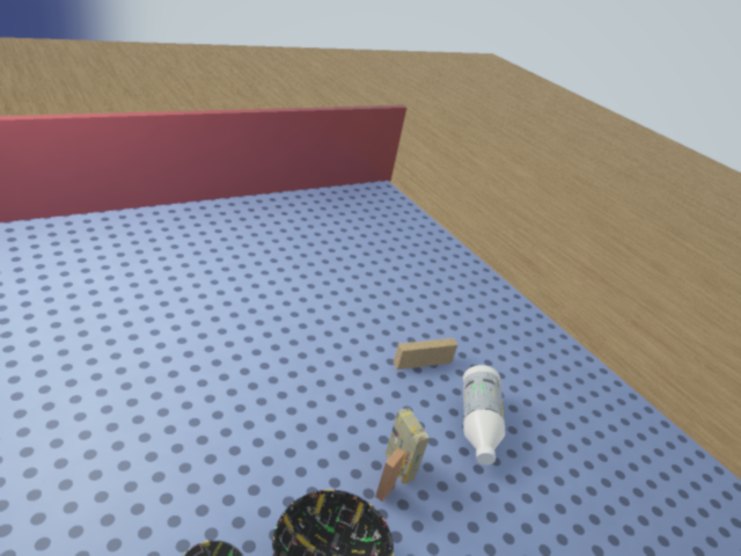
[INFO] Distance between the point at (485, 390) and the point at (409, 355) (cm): 16.3 cm
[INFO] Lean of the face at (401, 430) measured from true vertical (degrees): 0 degrees
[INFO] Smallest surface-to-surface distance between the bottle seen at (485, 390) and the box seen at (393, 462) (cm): 13.9 cm
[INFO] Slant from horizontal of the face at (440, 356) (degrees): 90 degrees
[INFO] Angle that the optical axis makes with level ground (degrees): 34 degrees
